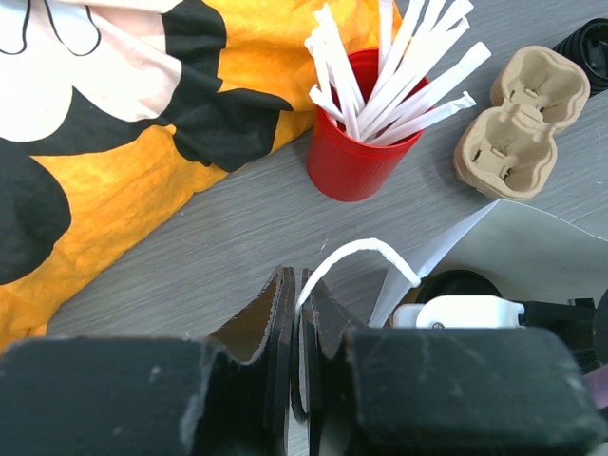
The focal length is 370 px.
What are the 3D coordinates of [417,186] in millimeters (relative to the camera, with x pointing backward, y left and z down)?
(-486, -147, -56)

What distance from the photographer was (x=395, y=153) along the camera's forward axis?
0.348m

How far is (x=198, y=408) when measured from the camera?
32 mm

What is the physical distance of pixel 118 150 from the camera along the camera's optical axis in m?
0.324

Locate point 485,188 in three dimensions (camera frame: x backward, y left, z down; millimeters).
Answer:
(-433, -211, -48)

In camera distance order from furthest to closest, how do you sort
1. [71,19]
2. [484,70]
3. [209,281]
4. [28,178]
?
1. [484,70]
2. [209,281]
3. [28,178]
4. [71,19]

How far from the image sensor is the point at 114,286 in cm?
43.0

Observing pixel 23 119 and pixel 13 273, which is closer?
pixel 23 119

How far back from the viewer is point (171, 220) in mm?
452

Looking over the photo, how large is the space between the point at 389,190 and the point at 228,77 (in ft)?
0.806

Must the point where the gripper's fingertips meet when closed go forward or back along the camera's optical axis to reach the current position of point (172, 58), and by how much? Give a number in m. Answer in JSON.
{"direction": "forward", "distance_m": 0.154}

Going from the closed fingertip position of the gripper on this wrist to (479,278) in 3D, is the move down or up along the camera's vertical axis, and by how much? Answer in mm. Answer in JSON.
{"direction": "down", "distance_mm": 25}

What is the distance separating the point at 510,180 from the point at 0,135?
0.521 m

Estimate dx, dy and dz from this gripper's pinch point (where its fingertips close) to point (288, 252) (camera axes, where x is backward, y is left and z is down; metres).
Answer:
(-0.305, 0.017, 0.009)

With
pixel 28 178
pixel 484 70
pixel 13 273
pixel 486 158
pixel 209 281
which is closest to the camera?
pixel 28 178

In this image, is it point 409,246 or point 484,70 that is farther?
point 484,70

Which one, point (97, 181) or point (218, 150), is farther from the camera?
point (218, 150)

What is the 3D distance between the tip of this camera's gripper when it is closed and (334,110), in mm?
242

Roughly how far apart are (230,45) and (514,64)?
1.196 feet

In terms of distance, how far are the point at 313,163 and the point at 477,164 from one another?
0.696 ft

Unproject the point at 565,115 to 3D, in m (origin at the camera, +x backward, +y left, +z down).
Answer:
(-0.455, -0.322, -0.141)

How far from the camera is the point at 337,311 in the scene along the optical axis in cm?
9.8

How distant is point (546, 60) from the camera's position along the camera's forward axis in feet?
1.551

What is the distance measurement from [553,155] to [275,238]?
344mm

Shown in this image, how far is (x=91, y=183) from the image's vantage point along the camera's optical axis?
12.96 inches

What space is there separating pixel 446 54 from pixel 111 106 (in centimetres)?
46.0

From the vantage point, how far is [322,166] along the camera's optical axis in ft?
1.377
